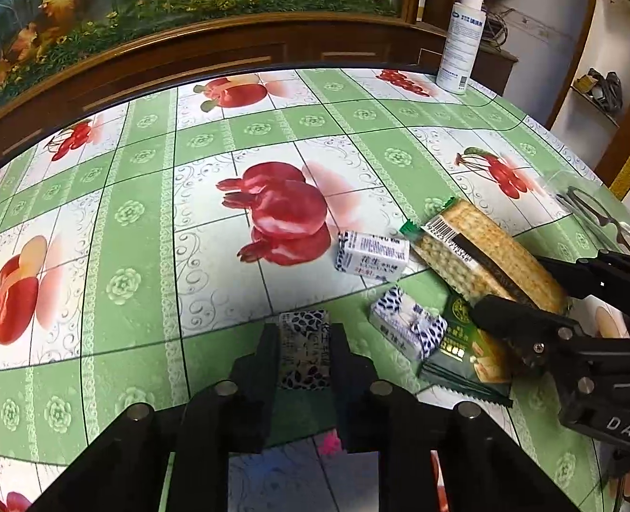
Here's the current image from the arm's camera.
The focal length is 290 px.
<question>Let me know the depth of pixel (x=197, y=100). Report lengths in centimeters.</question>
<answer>It's 25.7 centimeters away.</answer>
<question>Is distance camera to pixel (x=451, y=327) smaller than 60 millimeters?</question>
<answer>No.</answer>
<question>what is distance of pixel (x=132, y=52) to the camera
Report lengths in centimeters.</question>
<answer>Close to 60.7 centimeters.</answer>
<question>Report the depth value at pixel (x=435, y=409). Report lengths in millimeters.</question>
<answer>Pixel (x=435, y=409) sits about 73 millimeters away.</answer>
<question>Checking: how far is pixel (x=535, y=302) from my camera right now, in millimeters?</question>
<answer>111 millimeters or so.</answer>
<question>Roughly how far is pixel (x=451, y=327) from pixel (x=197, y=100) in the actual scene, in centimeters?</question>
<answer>About 30.1 centimeters.</answer>
